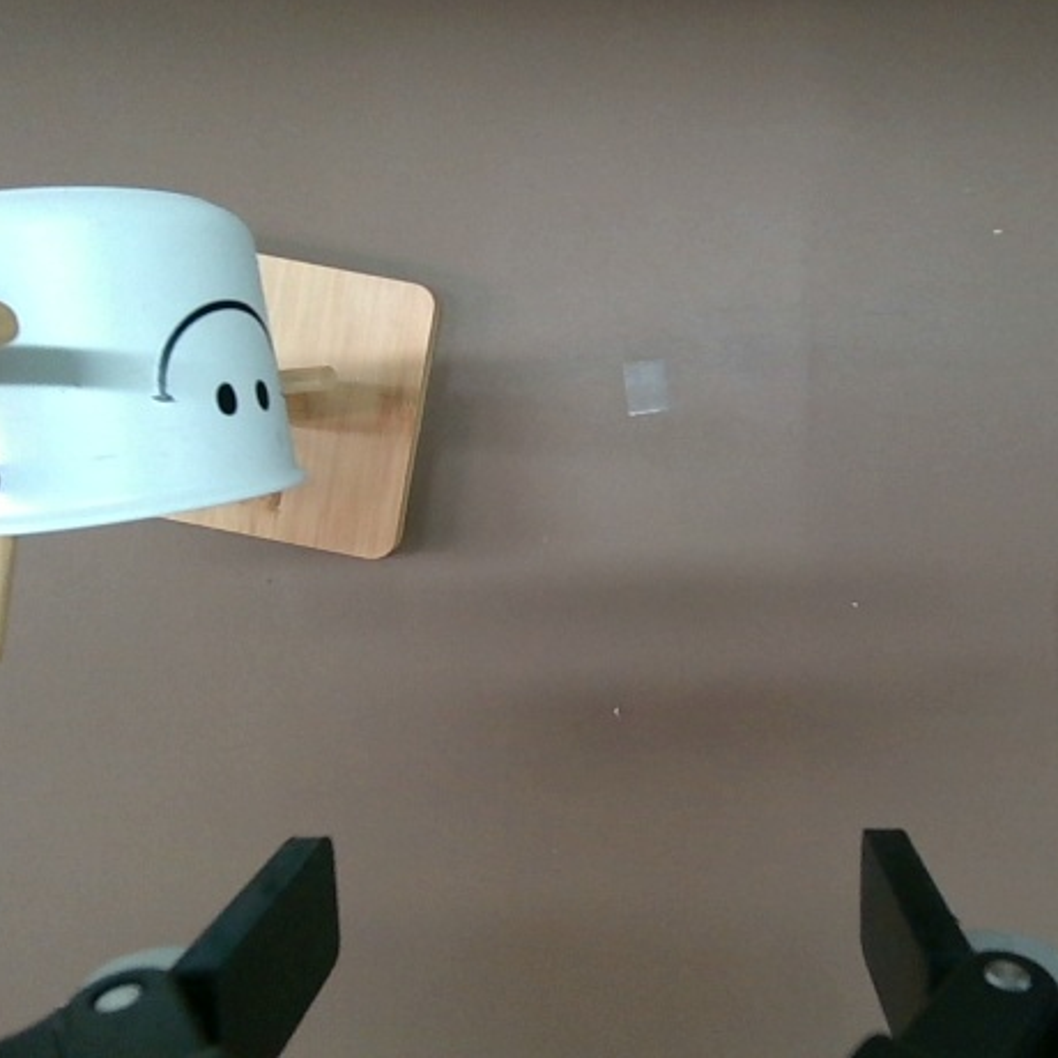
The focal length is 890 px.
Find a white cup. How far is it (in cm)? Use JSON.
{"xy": [134, 403], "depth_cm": 24.1}
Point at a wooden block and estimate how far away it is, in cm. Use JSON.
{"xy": [355, 323], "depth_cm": 51.0}
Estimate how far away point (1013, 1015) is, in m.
0.097
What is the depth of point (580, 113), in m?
0.503
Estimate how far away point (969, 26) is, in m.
0.492
